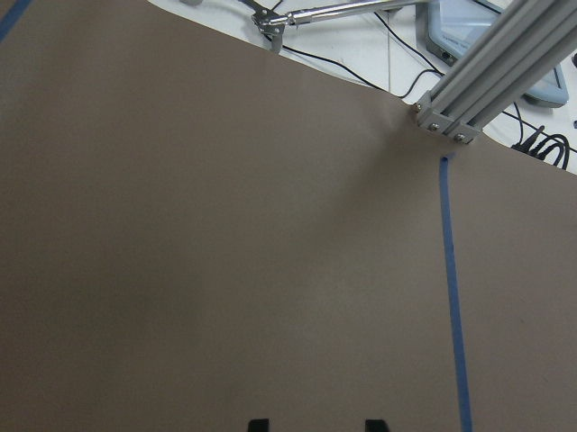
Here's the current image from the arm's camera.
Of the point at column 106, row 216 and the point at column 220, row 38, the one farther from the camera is the point at column 220, row 38.
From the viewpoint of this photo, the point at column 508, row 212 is 0.43 metres away.
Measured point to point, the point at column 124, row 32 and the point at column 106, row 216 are 0.18 metres apart.
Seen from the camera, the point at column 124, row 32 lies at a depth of 0.35 metres.
